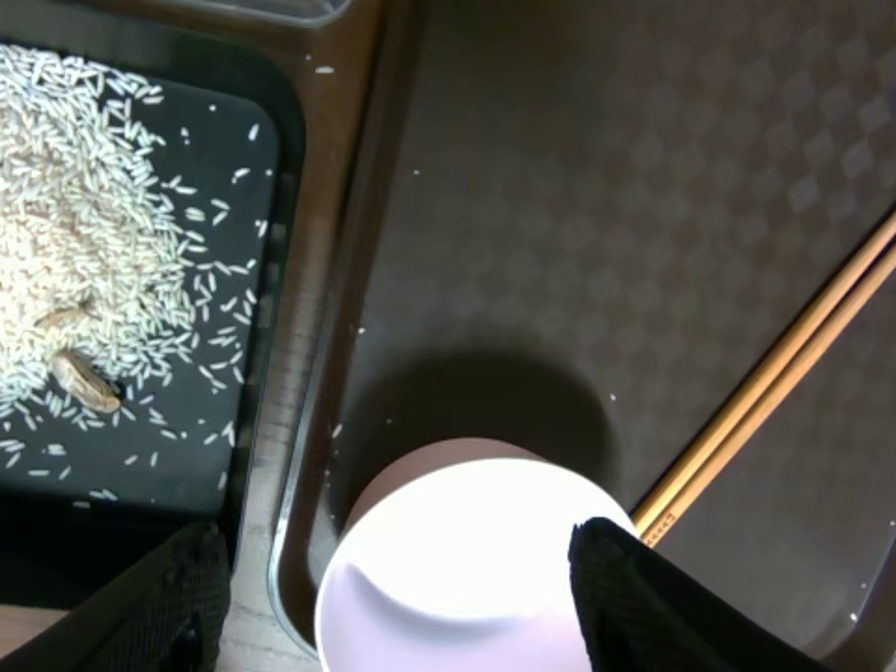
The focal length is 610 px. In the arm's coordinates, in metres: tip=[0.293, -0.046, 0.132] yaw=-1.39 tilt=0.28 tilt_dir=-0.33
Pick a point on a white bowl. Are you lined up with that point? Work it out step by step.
White bowl: at (447, 594)
Where the gripper would land: (340, 350)
Gap right in the picture ~ 0.044 m
Gap up in the picture ~ -0.108 m
Picture right, in the arm's axes = (cos(yaw), sin(yaw)) = (cos(-1.39), sin(-1.39)) = (0.180, -0.984)
Picture up, in the arm's axes = (-sin(yaw), cos(yaw)) = (0.984, 0.180)
Move = gap right * picture right + gap up * picture up = 0.044 * (0.180, -0.984) + (-0.108) * (0.984, 0.180) = (-0.098, -0.063) m
New position = tip + move = (0.293, -0.046) + (-0.098, -0.063) = (0.195, -0.109) m
Distance to move = sqrt((-0.098)**2 + (-0.063)**2) = 0.117 m
Lined up (within 0.02 m)? 0.117 >= 0.02, so no
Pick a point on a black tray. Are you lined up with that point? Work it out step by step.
Black tray: at (36, 551)
Where the gripper would land: (340, 350)
Gap right in the picture ~ -0.111 m
Gap up in the picture ~ -0.069 m
Picture right, in the arm's axes = (cos(yaw), sin(yaw)) = (cos(-1.39), sin(-1.39)) = (0.180, -0.984)
Picture up, in the arm's axes = (-sin(yaw), cos(yaw)) = (0.984, 0.180)
Move = gap right * picture right + gap up * picture up = -0.111 * (0.180, -0.984) + (-0.069) * (0.984, 0.180) = (-0.088, 0.097) m
New position = tip + move = (0.293, -0.046) + (-0.088, 0.097) = (0.205, 0.051) m
Distance to move = sqrt((-0.088)**2 + 0.097**2) = 0.131 m
Lined up (within 0.02 m)? 0.131 >= 0.02, so no
